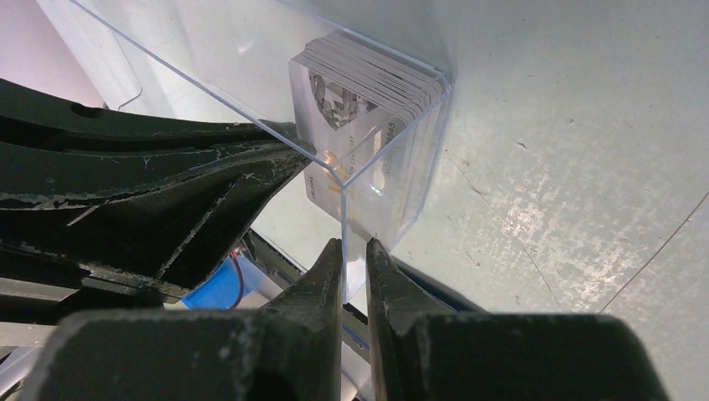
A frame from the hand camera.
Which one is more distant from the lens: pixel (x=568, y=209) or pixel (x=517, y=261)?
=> Pixel (x=517, y=261)
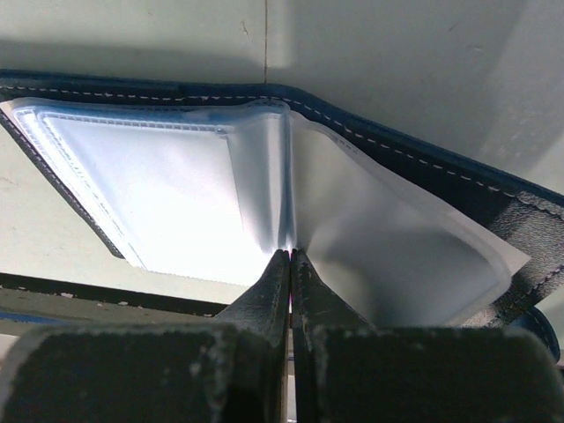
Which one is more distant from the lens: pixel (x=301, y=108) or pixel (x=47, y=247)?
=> Pixel (x=47, y=247)
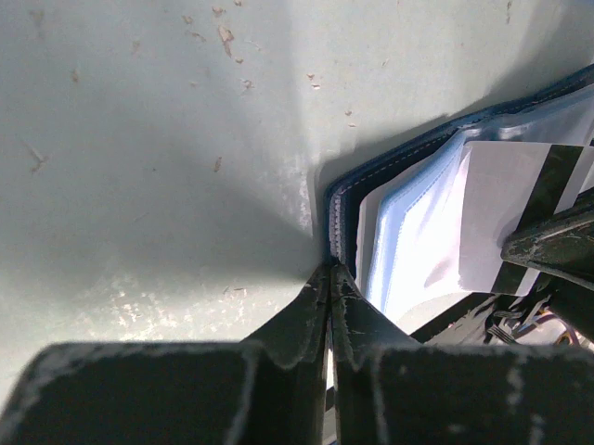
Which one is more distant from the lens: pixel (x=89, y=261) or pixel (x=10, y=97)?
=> Pixel (x=89, y=261)
